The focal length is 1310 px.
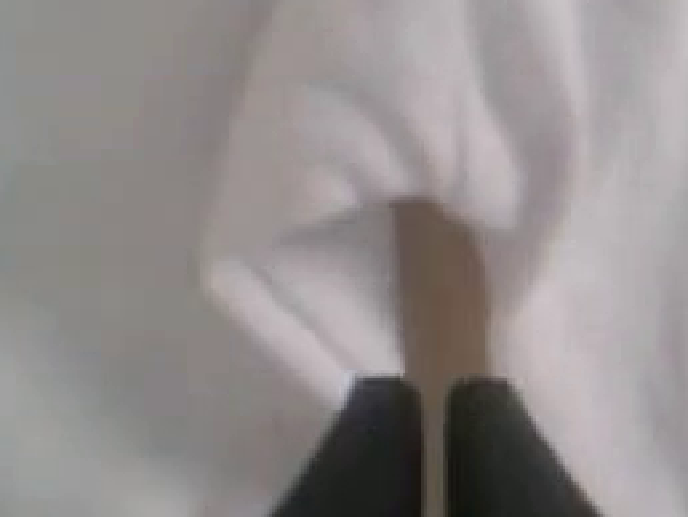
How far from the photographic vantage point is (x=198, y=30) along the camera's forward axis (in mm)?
142

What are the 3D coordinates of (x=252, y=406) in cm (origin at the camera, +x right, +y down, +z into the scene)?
(-1.1, 1.8, 15.8)

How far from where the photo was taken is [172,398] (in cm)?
15.9

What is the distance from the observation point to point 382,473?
0.103 m

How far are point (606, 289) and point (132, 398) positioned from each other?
0.190 ft

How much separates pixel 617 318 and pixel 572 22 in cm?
3.4

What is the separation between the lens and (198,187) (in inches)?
5.82

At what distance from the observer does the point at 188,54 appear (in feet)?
0.468

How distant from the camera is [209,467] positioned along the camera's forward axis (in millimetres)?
162

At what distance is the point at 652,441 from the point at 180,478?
0.057m

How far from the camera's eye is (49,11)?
14.1cm

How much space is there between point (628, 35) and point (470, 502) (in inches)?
2.32

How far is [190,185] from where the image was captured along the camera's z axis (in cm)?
14.8

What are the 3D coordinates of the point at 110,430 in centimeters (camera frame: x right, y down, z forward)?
(-2.8, 2.1, 16.1)

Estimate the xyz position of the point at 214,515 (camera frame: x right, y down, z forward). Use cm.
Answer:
(-1.6, 3.2, 16.4)

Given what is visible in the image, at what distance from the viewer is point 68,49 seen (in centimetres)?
14.2
